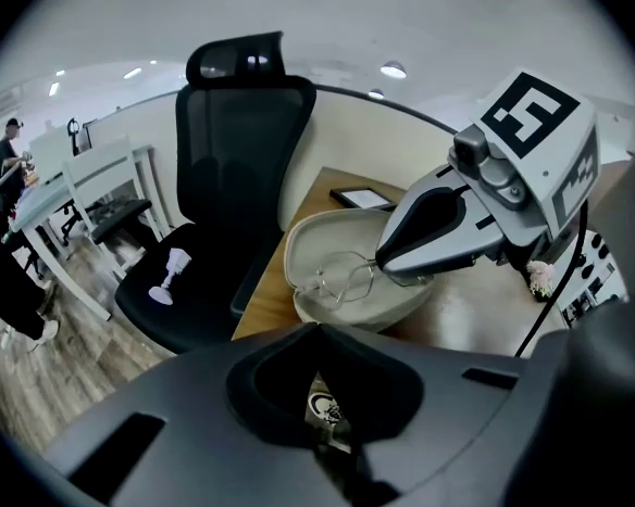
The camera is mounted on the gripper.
pixel 361,190 camera distance (inches):
17
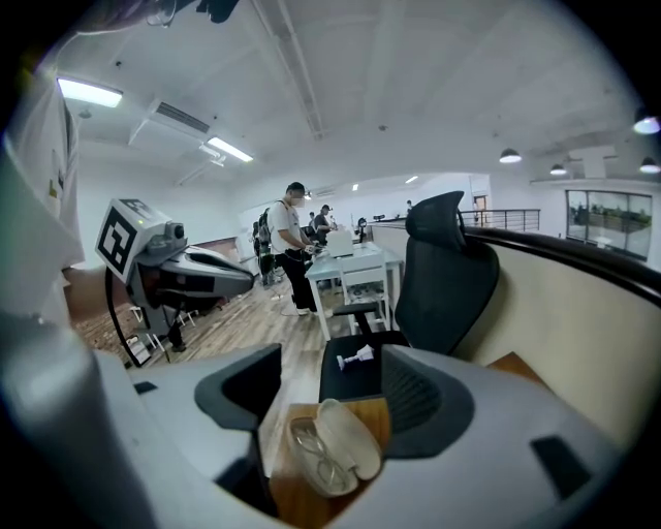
pixel 223,188 camera distance (inches):
144
